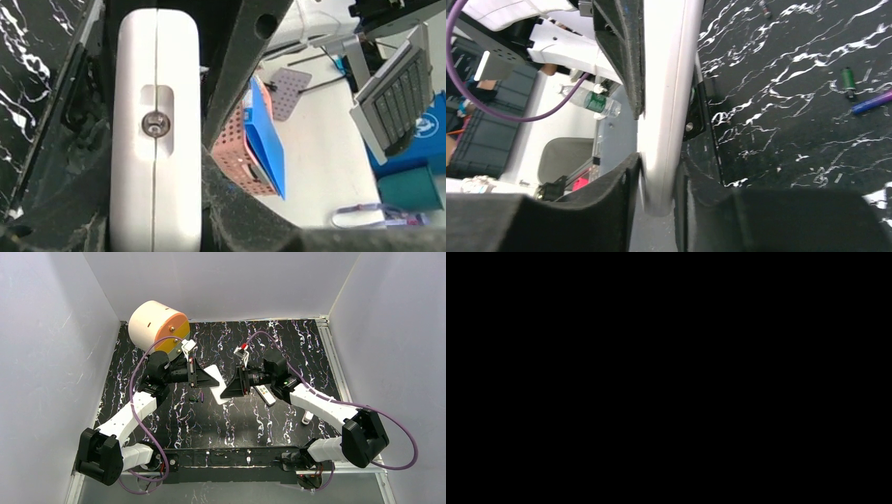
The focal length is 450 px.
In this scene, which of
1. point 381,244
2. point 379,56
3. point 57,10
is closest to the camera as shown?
point 381,244

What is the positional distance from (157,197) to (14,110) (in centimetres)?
41.6

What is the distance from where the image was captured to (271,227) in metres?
0.08

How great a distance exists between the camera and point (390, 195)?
2.60 metres

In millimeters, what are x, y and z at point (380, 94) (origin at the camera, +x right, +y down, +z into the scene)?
(277, -59, 840)

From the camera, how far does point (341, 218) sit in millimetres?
2586

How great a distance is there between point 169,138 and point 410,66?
0.83 meters

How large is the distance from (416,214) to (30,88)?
2.38 m

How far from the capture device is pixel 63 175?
494 millimetres

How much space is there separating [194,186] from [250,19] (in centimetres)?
9.9

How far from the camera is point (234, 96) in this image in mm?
175

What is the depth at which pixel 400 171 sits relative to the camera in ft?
8.62

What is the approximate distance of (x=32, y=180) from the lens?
0.45 metres

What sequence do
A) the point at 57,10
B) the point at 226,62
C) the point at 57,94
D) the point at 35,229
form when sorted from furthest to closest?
the point at 57,10, the point at 57,94, the point at 226,62, the point at 35,229

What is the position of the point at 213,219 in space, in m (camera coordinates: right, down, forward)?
(-0.002, 0.018, 0.090)

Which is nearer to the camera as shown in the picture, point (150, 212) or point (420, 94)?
point (150, 212)

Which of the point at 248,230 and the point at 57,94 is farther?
the point at 57,94

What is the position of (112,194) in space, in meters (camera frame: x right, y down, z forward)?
(-0.020, 0.012, 0.079)

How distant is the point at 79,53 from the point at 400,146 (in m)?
0.81

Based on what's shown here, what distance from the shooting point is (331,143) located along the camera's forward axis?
294.8cm

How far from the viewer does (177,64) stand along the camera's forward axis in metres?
0.09

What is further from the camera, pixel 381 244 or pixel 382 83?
pixel 382 83

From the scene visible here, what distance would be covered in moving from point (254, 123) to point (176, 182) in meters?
0.81
